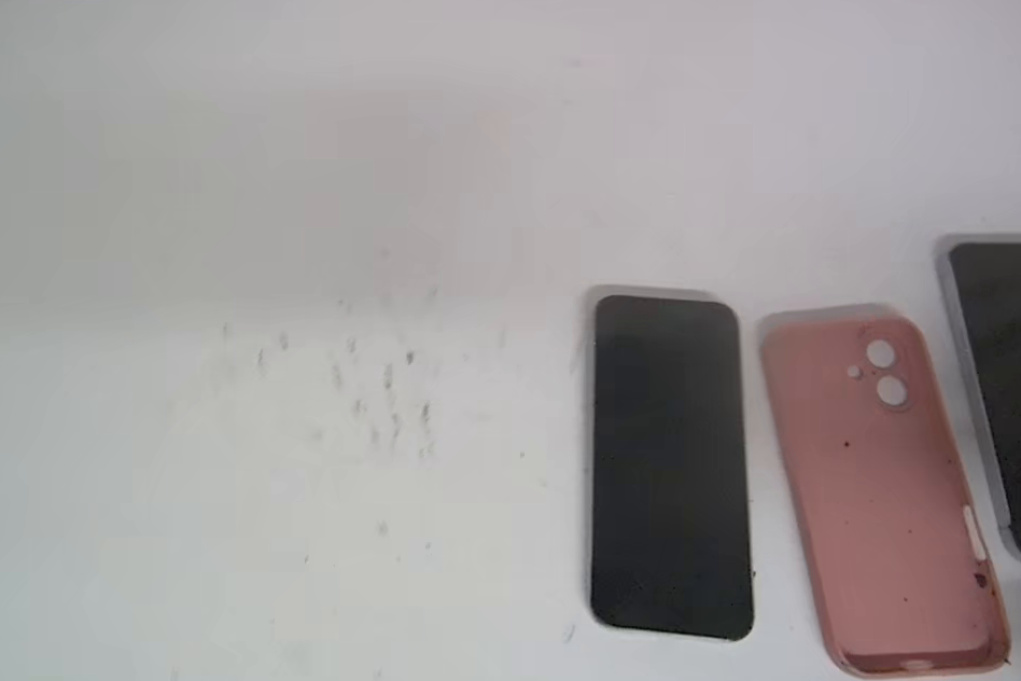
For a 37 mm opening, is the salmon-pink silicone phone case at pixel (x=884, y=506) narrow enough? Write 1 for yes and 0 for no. 0
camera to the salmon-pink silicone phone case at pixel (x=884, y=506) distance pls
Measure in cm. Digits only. 32.9
